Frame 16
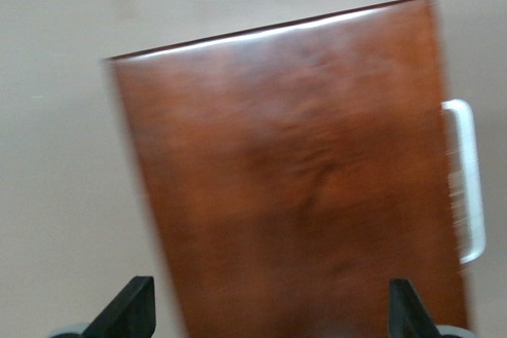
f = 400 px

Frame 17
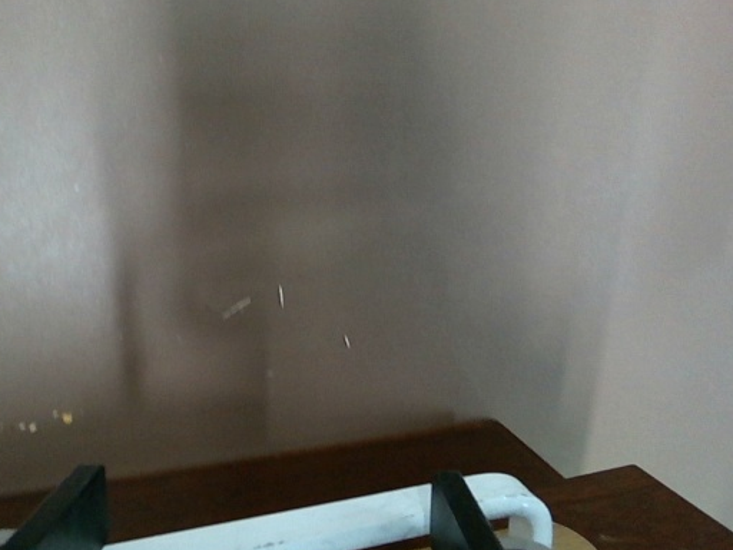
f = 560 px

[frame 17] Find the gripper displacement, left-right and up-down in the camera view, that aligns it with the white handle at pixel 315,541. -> Approximately 1.4 centimeters to the right and 1.5 centimeters down.
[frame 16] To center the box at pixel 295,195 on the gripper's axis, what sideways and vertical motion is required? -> Needs 0.8 centimeters to the right and 0.0 centimeters up to point at the box at pixel 295,195.
